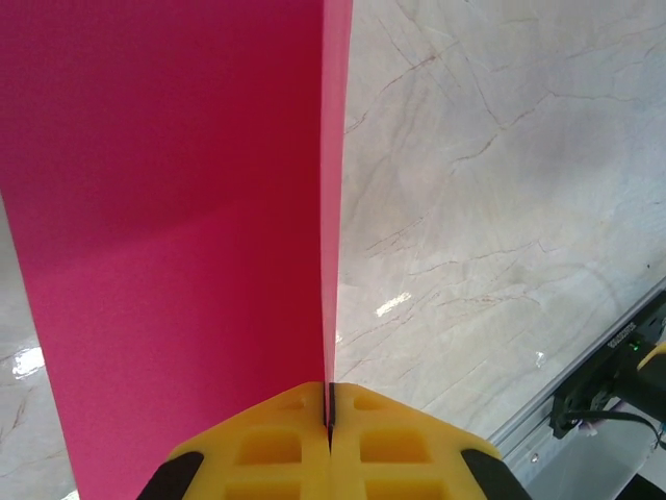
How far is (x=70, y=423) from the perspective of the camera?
12.2 cm

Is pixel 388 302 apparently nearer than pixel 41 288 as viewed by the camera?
No

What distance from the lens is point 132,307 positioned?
0.119 metres

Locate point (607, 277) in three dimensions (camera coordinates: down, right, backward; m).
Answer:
(0.021, 0.227, -0.328)

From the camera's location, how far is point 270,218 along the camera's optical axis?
0.434 feet

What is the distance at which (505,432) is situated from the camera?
0.329 meters

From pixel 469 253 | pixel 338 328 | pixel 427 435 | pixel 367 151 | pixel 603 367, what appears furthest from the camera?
pixel 603 367

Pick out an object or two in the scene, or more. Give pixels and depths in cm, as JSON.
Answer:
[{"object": "paper", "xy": [177, 208], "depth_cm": 11.6}]

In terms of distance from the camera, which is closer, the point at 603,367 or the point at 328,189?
the point at 328,189

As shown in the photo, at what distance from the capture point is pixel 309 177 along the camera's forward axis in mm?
135

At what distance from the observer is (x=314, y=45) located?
0.394ft

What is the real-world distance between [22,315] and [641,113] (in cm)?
33.3

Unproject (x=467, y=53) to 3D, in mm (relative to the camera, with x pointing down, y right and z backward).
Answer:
(-76, 54, -156)

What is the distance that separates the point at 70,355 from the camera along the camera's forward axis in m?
0.114

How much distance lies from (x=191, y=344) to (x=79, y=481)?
0.057 m

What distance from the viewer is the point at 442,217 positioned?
18.4 centimetres

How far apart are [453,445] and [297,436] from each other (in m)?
0.025

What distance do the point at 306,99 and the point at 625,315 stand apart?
0.418 m
